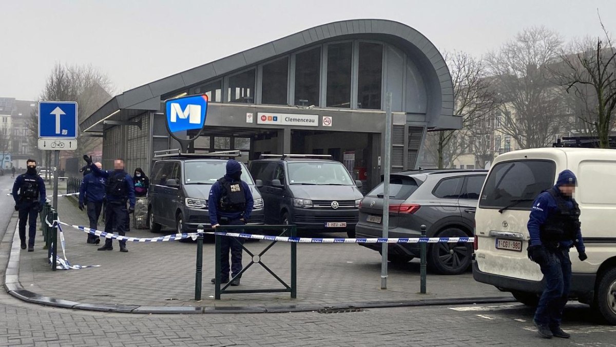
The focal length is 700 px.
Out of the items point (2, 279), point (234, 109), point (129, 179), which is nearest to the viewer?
point (2, 279)

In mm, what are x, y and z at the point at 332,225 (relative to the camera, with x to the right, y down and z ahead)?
(580, 1219, 16375)

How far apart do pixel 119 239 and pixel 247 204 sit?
9.88 feet

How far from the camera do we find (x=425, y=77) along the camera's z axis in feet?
96.8

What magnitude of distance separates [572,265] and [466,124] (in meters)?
34.9

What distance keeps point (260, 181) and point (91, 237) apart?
413 centimetres

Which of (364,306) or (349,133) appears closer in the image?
(364,306)

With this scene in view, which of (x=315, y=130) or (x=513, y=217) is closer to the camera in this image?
(x=513, y=217)

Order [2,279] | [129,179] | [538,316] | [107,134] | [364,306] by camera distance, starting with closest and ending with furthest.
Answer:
[538,316], [364,306], [2,279], [129,179], [107,134]

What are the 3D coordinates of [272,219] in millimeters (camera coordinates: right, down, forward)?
(-888, 1153, 17750)

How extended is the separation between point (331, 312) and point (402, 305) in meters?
1.06

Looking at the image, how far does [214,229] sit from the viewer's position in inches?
365

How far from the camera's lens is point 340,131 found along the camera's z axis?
27.9 m

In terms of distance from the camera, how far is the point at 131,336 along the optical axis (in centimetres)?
683

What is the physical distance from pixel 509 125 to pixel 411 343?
178ft

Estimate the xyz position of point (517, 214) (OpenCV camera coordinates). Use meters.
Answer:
(2.38, 0.46, 8.00)

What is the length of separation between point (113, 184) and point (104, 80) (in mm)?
59531

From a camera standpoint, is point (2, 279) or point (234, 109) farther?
point (234, 109)

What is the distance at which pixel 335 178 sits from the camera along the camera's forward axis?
17578 mm

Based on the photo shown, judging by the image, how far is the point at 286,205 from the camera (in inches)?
661

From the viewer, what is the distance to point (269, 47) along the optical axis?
26141 mm

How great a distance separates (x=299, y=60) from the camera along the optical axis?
27.9 metres

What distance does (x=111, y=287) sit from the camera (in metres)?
9.69
